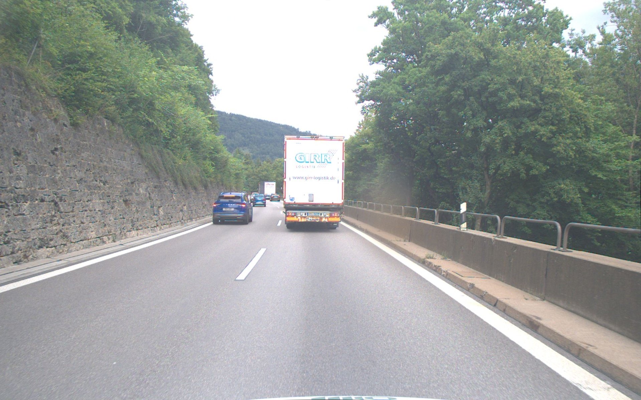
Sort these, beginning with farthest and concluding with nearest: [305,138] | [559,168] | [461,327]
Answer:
[559,168]
[305,138]
[461,327]

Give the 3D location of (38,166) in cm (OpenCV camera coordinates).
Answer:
(-675, -67, 1265)

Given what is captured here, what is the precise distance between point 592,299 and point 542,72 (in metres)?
19.7

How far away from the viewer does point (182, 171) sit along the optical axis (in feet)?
92.7

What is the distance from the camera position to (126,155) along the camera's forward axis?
63.9 ft

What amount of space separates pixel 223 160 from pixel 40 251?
1372 inches

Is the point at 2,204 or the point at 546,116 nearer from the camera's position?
the point at 2,204

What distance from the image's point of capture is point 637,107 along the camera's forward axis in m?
33.8

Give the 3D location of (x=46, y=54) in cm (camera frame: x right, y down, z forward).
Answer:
(-754, -367, 1457)

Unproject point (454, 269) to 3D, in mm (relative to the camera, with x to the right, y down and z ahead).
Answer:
(2563, 1393, 10756)

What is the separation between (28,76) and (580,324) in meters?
13.0

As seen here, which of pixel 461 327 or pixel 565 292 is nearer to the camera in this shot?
pixel 461 327

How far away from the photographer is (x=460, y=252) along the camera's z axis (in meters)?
12.3

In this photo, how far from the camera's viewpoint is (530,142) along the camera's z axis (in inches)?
945

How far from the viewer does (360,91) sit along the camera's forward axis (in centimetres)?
4720

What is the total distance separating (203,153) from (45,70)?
2471cm

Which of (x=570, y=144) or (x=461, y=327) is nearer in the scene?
(x=461, y=327)

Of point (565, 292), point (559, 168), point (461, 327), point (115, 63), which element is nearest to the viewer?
point (461, 327)

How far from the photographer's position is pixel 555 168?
86.7 feet

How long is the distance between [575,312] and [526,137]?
61.3ft

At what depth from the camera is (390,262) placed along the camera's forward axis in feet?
42.0

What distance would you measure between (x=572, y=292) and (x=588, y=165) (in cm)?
2139

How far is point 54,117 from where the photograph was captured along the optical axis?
13998 millimetres
